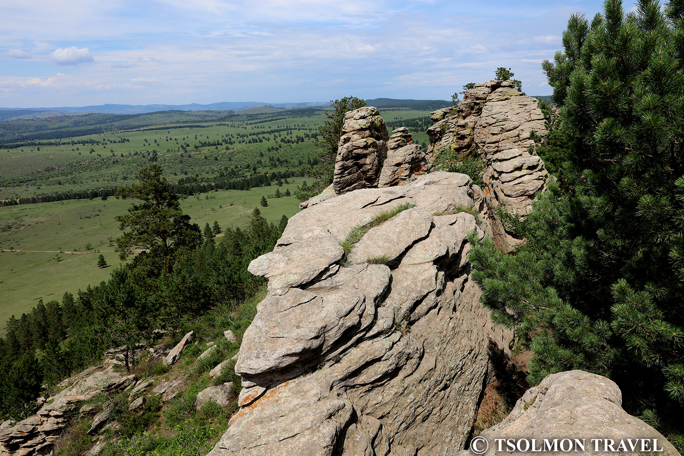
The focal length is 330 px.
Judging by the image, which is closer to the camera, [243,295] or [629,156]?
[629,156]

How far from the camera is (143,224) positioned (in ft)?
127

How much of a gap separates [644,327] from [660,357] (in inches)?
27.8

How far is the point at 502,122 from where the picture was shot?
89.4ft

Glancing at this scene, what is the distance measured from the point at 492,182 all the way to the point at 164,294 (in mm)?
32831

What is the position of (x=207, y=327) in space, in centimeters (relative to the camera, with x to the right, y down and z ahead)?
(-1110, 824, 2706)

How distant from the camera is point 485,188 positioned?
2506 centimetres

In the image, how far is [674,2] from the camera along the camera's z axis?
691cm

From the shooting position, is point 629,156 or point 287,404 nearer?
point 629,156

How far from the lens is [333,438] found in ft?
23.7

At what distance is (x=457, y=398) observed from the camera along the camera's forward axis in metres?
10.8

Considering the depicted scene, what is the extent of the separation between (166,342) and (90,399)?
39.3ft

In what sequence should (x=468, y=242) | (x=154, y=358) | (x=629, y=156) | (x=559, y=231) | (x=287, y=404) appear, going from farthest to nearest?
(x=154, y=358)
(x=468, y=242)
(x=559, y=231)
(x=287, y=404)
(x=629, y=156)

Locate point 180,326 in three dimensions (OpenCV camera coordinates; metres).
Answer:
(-16.51, 10.08, 33.44)

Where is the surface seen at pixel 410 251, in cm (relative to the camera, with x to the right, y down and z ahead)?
(257, 88, 1233)

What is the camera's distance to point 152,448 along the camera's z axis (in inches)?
575

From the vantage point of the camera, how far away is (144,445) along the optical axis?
14.4 meters

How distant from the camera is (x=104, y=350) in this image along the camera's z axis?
27.3 meters

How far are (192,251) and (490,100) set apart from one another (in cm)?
3879

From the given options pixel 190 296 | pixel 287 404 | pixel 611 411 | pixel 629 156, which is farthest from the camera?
pixel 190 296

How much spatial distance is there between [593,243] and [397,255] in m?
5.66

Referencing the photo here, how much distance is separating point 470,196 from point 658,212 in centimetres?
1201

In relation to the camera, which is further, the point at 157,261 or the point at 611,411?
the point at 157,261
